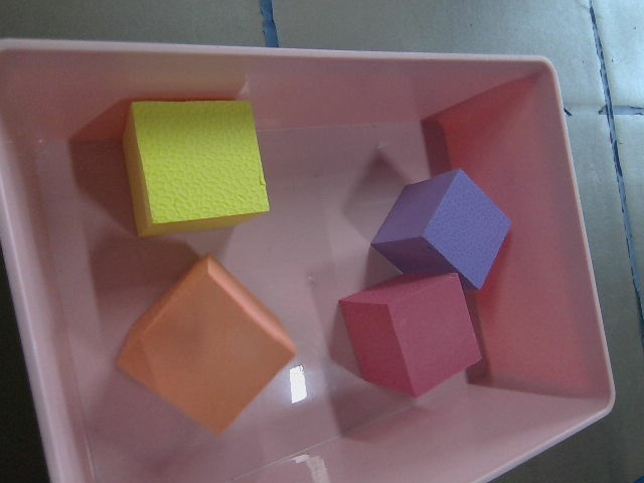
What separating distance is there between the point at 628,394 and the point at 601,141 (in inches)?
10.66

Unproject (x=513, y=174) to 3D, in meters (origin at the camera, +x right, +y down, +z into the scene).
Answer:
(0.143, -0.052, 0.351)

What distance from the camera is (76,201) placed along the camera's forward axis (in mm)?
266

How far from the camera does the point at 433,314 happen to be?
11.76 inches

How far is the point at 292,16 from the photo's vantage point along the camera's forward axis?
34.2cm

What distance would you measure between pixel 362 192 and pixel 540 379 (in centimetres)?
19.6

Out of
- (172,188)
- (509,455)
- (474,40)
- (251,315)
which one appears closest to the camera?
(172,188)

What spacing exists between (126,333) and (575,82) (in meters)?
0.493

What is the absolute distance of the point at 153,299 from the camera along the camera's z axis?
0.280 metres

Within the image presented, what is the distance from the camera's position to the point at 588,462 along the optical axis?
450mm

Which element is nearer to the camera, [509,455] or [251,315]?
[251,315]

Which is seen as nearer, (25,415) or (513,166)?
(25,415)

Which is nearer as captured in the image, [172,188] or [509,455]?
[172,188]

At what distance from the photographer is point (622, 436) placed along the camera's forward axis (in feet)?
1.570

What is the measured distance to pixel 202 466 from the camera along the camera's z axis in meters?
0.286

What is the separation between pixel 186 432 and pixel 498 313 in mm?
252

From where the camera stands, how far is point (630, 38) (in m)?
0.549

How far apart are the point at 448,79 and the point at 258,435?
0.858ft

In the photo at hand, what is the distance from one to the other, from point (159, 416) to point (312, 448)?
0.106 meters

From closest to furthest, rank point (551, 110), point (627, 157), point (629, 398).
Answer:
point (551, 110)
point (629, 398)
point (627, 157)

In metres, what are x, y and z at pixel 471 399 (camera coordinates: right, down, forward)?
(0.115, 0.120, 0.360)

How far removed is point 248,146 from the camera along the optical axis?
0.251 meters

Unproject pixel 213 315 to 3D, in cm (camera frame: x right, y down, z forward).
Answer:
(-5.7, 3.8, 24.7)
